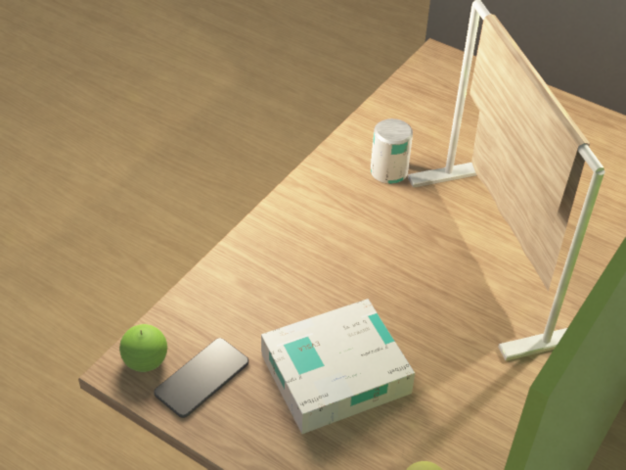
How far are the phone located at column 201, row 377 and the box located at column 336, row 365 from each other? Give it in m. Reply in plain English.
The direct distance between the phone located at column 201, row 377 and the box located at column 336, row 365 works out to 0.22 m.
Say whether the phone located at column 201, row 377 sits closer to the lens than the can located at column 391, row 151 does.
Yes
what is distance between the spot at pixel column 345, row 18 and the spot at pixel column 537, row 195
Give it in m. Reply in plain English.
The segment joining the spot at pixel column 345, row 18 and the spot at pixel column 537, row 195 has a length of 2.01 m.
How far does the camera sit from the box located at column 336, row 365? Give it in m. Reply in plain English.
The box located at column 336, row 365 lies at roughly 1.58 m from the camera.
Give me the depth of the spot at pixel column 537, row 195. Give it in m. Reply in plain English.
The spot at pixel column 537, row 195 lies at roughly 1.58 m from the camera.
